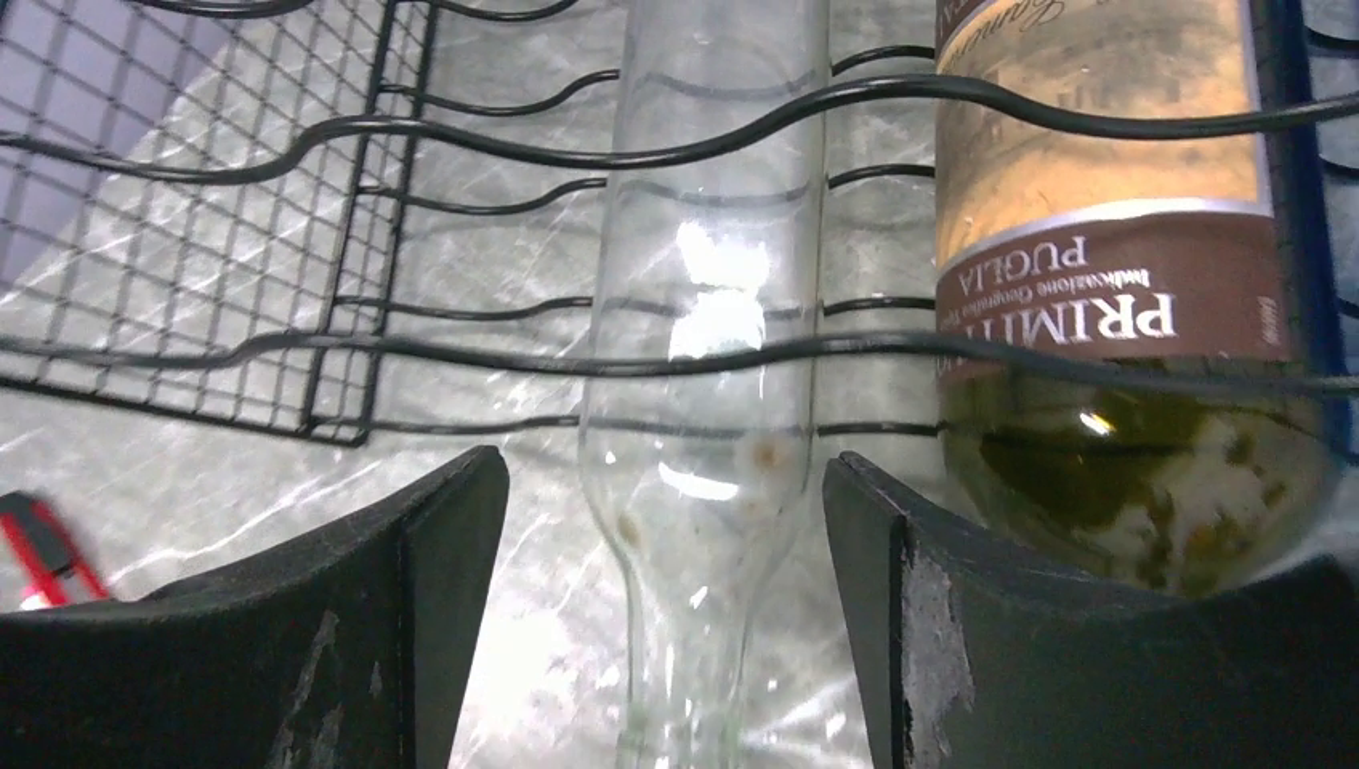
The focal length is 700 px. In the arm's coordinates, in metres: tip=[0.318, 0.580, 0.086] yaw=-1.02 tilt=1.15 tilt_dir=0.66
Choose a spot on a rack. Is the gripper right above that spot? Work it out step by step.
Rack: at (87, 247)
Spot straight below the gripper: (727, 499)
Gap right in the picture ≈ -0.283 m
Gap up in the picture ≈ 0.115 m
Picture right, in the arm's axes = (cos(yaw), sin(yaw)) = (cos(-1.02), sin(-1.02)) = (0.523, -0.852)
Picture up, in the arm's axes = (-sin(yaw), cos(yaw)) = (0.852, 0.523)
Move = gap right × picture right + gap up × picture up = -0.283 × (0.523, -0.852) + 0.115 × (0.852, 0.523) = (-0.050, 0.301) m
New position = tip + move = (0.318, 0.580) + (-0.050, 0.301) = (0.268, 0.881) m
Distance to move = √((-0.050)² + 0.301²) = 0.305 m
Lined up (within 0.02 m)? 0.305 ≥ 0.02, so no
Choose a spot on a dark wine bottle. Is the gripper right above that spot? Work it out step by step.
Dark wine bottle: at (1135, 252)
Spot straight below the gripper: (727, 499)
Gap right in the picture ≈ 0.091 m
Gap up in the picture ≈ 0.034 m
Picture right, in the arm's axes = (cos(yaw), sin(yaw)) = (cos(-1.02), sin(-1.02)) = (0.523, -0.852)
Picture up, in the arm's axes = (-sin(yaw), cos(yaw)) = (0.852, 0.523)
Move = gap right × picture right + gap up × picture up = 0.091 × (0.523, -0.852) + 0.034 × (0.852, 0.523) = (0.077, -0.060) m
New position = tip + move = (0.318, 0.580) + (0.077, -0.060) = (0.395, 0.520) m
Distance to move = √(0.077² + (-0.060)²) = 0.098 m
Lined up (within 0.02 m)? 0.098 ≥ 0.02, so no
